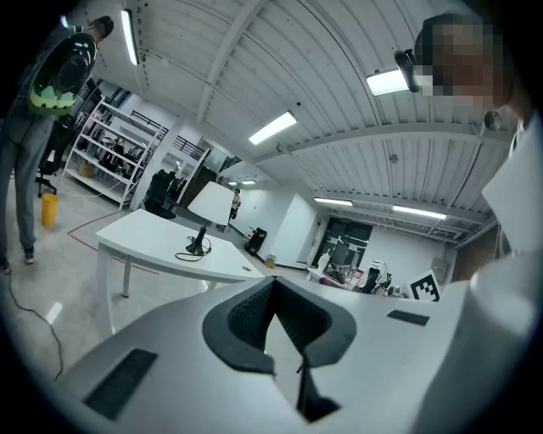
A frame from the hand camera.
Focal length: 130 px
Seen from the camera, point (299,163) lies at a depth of 313.1 centimetres.
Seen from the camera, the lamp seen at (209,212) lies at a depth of 54.3 centimetres.
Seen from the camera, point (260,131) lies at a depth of 200.6 centimetres.
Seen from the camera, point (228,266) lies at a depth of 66.4 centimetres.
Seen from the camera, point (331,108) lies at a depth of 142.7 centimetres.
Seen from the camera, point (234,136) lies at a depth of 315.7 centimetres.
